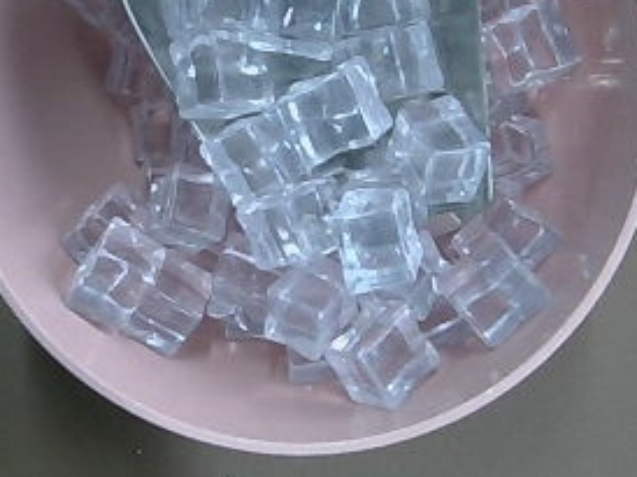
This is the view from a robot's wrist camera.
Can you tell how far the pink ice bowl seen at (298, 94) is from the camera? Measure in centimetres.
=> About 30.0 cm.
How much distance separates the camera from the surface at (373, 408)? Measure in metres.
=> That's 0.323 m.
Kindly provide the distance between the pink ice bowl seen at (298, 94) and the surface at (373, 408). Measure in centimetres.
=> approx 9.7 cm
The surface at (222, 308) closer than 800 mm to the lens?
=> Yes
